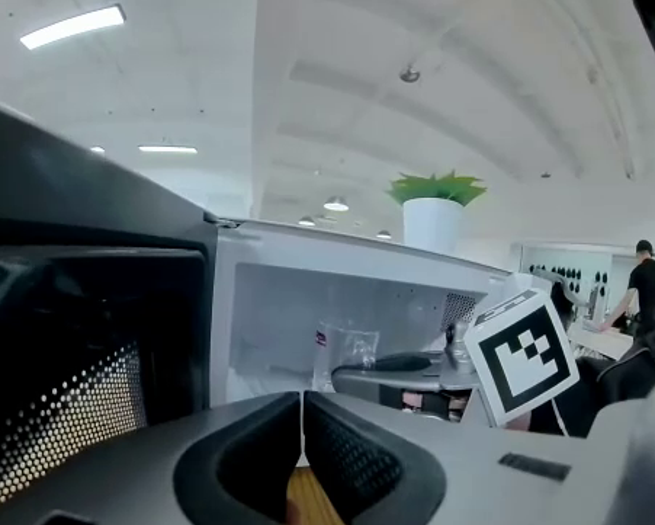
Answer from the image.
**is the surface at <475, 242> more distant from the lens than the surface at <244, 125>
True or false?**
True.

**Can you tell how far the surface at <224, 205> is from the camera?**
5.65 m.

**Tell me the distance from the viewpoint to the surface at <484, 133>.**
3.77 m.

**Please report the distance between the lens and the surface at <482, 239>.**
6.41 m.

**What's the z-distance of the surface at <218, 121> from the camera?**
4.21 m.

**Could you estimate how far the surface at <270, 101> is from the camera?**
1.66 m.

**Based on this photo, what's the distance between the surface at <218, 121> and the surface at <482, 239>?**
8.01 m.

